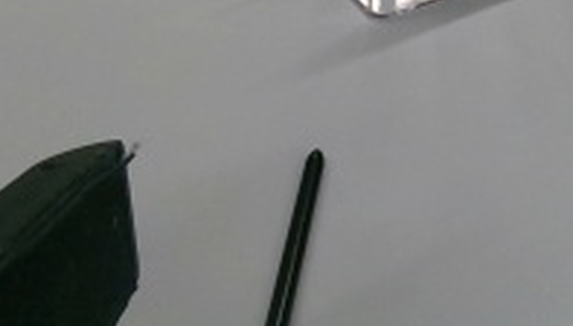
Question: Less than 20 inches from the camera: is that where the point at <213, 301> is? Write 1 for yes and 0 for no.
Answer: 1

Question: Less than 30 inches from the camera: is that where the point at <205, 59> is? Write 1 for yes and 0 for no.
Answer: 1

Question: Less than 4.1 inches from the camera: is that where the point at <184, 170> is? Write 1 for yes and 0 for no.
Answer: 0

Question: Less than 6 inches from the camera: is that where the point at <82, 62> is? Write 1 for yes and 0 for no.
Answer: 0

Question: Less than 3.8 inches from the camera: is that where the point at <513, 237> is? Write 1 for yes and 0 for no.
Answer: 0

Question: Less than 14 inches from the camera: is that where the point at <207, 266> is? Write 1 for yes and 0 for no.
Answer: 1

